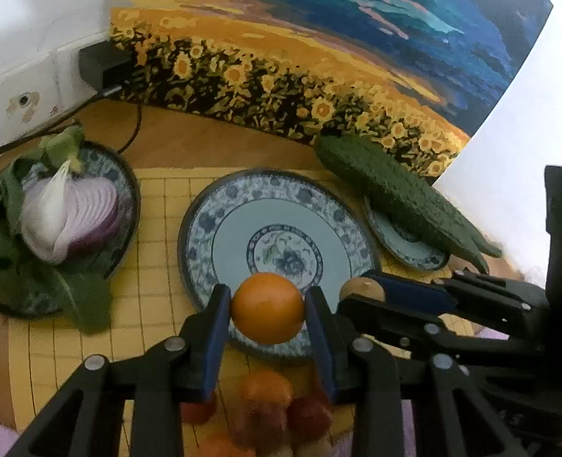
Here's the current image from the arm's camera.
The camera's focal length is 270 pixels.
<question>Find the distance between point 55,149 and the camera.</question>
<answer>~15.7 centimetres</answer>
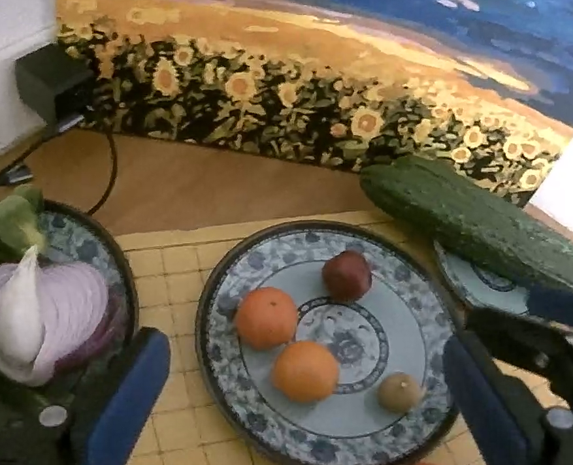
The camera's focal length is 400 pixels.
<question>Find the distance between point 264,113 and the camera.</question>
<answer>~32.3 centimetres</answer>
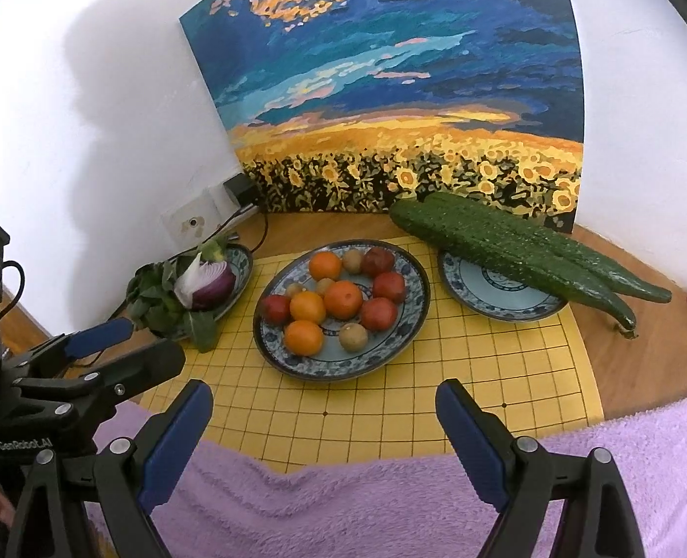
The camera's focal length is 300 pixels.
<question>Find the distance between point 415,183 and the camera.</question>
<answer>~36.0 centimetres</answer>
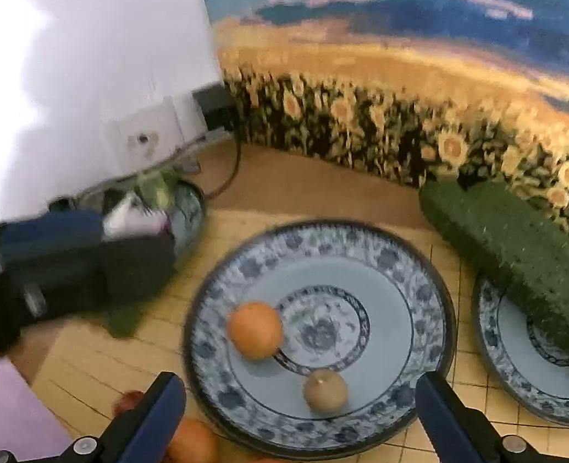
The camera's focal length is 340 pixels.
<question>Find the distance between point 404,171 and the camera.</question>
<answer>~30.4 centimetres</answer>
